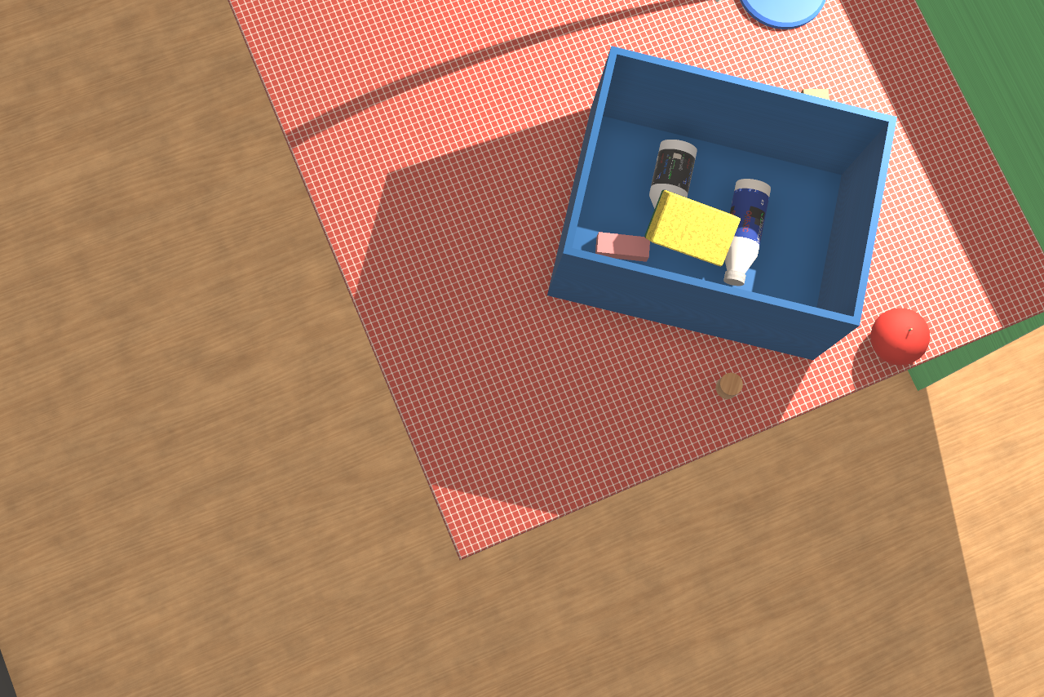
Checking: how far is the cylinder seen at (x=729, y=385) from my camera right now? 2.02 m
Depth to the block seen at (x=622, y=246), please. 2.06 m
Estimate the distance from the camera to the bottle seen at (x=673, y=169). 2.06 m
Which is nearer to us in this shot, the spot at pixel (x=283, y=248) or the spot at pixel (x=792, y=235)? The spot at pixel (x=792, y=235)
Does the spot at pixel (x=761, y=330) lie beyond 1 m of the camera? Yep
I need to know if the spot at pixel (x=863, y=77) is closer than 0.92 m to the camera. Nope
I'd like the distance from the camera to the spot at pixel (x=694, y=197). 2.11 m
